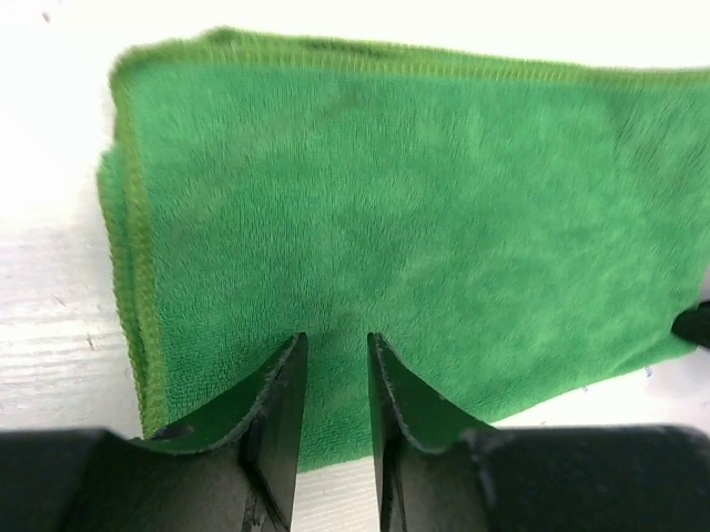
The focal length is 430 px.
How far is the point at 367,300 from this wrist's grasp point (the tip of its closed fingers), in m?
0.027

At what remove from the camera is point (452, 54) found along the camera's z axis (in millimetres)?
168

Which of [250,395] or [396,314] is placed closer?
[250,395]

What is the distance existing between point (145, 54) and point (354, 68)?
67mm

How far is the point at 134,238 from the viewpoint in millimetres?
137

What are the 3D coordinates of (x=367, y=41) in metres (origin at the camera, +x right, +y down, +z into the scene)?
(0.002, -0.082, 0.155)

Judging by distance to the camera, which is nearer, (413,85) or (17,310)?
(17,310)

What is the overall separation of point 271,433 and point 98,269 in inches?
3.92

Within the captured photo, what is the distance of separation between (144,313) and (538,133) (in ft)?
0.564

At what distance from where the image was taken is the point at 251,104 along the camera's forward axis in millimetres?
142

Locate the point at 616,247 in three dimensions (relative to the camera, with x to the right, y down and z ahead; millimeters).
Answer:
(127, -11, 214)

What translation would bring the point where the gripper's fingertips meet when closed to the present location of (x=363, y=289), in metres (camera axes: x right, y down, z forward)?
(0.009, -0.017, 0.020)

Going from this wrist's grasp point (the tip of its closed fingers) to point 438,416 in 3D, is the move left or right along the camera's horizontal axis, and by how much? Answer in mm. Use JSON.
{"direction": "right", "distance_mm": 22}

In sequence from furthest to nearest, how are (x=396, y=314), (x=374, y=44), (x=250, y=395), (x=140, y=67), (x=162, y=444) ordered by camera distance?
1. (x=396, y=314)
2. (x=374, y=44)
3. (x=140, y=67)
4. (x=250, y=395)
5. (x=162, y=444)

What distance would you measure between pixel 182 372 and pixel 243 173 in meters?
0.072

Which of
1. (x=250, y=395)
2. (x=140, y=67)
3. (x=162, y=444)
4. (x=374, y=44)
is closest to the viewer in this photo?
(x=162, y=444)

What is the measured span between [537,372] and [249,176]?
16.2cm

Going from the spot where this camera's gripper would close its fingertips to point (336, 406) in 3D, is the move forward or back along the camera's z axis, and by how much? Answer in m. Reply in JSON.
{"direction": "forward", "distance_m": 0.026}

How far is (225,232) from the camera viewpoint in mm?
147

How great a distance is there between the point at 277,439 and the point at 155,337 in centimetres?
7.7

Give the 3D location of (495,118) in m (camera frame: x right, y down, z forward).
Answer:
(0.055, -0.063, 0.178)

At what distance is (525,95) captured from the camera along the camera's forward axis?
0.598 ft

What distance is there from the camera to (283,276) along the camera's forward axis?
15.6cm

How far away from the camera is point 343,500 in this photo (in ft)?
0.623

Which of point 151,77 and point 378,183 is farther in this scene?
point 378,183

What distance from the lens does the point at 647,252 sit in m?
0.223

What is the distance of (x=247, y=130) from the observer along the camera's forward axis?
5.62 inches
